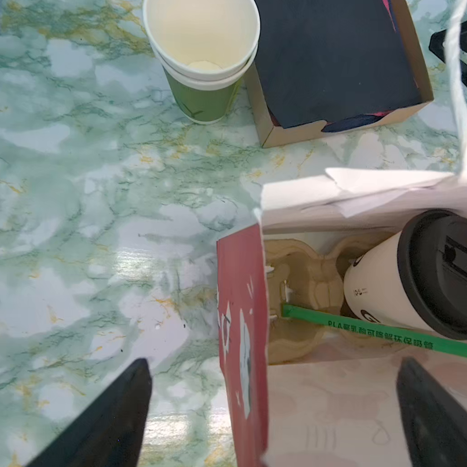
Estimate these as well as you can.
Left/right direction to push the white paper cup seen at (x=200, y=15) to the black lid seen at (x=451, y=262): right.
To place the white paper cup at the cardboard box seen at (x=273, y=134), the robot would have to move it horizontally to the right in the image.
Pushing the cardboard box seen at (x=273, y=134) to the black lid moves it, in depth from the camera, closer
